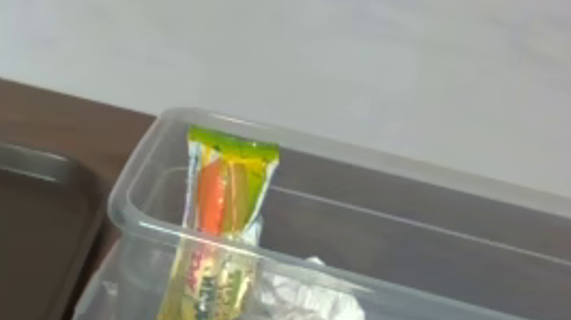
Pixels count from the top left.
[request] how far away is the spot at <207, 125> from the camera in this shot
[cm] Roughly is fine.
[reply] approx. 37 centimetres
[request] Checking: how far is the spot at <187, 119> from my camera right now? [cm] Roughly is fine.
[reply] approx. 36 centimetres
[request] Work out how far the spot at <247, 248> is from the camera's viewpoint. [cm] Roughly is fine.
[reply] approx. 31 centimetres
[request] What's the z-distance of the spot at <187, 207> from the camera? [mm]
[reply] approx. 348 millimetres
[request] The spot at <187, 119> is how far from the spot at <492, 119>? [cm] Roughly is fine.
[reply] approx. 32 centimetres
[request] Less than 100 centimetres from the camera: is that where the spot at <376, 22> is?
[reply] yes
